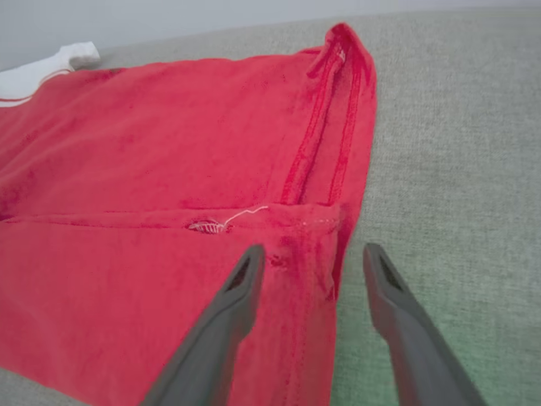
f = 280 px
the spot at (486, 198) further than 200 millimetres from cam no
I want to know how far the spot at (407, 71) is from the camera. 171 millimetres
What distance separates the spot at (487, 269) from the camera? 108 millimetres
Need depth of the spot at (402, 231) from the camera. 127 millimetres
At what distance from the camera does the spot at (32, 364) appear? 158 millimetres
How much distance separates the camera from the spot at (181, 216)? 161 millimetres
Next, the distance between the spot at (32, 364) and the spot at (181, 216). 111 millimetres
